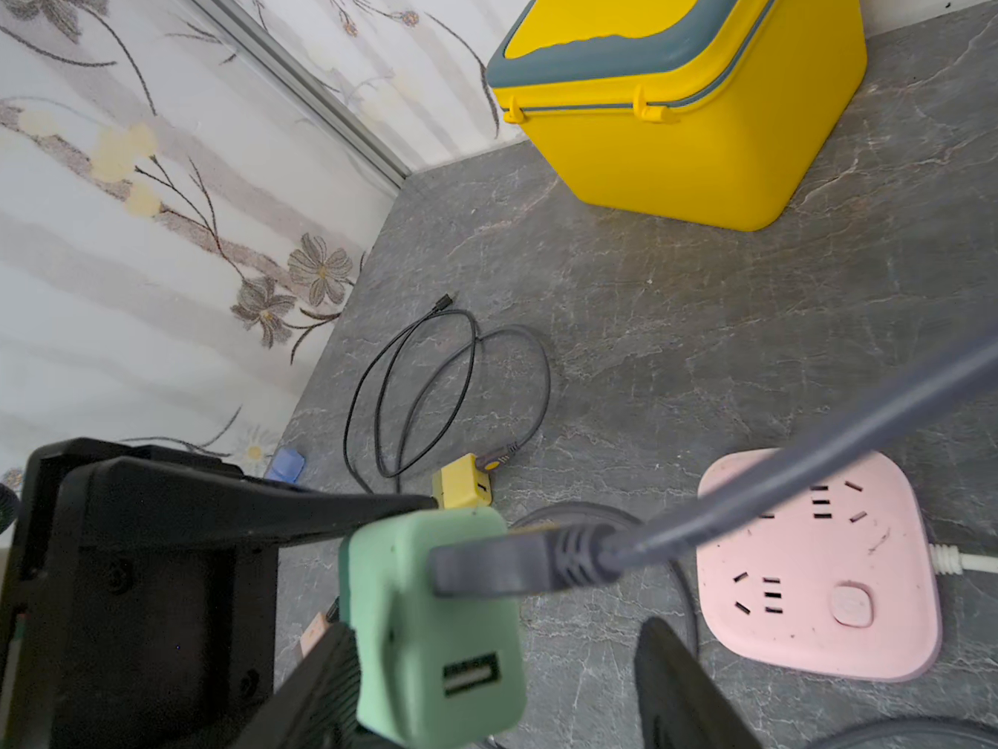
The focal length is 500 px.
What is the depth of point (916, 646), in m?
0.202
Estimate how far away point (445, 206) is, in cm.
69.2
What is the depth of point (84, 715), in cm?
11.0
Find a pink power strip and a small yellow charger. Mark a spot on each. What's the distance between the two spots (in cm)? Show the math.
Pink power strip: pixel (820, 562), depth: about 23.3 cm
Small yellow charger: pixel (462, 481), depth: about 41.4 cm
Offset in the image plane: about 17.5 cm
Depth offset = 41.4 - 23.3 = 18.1 cm
Distance = sqrt(offset in the image plane^2 + depth offset^2) = sqrt(17.5^2 + 18.1^2) = 25.2 cm
